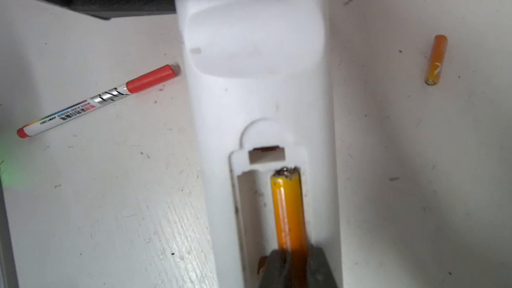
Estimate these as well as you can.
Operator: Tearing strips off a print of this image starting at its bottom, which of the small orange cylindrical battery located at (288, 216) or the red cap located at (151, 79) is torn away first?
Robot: The small orange cylindrical battery.
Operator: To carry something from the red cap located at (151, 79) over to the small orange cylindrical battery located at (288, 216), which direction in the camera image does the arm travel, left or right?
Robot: Right.
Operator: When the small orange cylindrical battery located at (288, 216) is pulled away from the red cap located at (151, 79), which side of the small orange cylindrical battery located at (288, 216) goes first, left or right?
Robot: Right.
